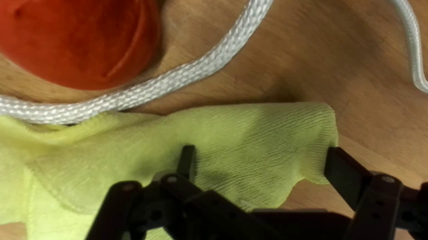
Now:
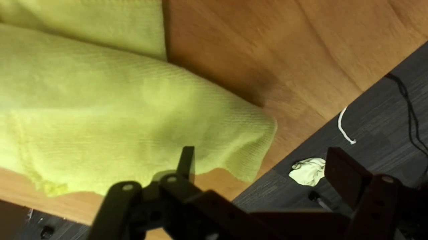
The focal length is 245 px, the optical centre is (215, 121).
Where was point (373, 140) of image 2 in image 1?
out of view
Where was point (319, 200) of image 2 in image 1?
out of view
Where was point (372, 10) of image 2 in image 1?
out of view
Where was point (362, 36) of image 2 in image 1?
out of view
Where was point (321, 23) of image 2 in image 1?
out of view
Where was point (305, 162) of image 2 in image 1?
out of view
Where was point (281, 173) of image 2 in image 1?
out of view
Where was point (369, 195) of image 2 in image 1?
on the gripper
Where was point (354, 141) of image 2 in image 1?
out of view
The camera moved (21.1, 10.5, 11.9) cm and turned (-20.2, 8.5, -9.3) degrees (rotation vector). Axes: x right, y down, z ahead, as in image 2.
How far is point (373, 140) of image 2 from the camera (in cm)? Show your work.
Match in image 1: out of view, so can't triangulate
Depth ~ 147.5 cm
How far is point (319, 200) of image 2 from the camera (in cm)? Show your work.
Match in image 1: out of view, so can't triangulate
Depth ~ 163.9 cm
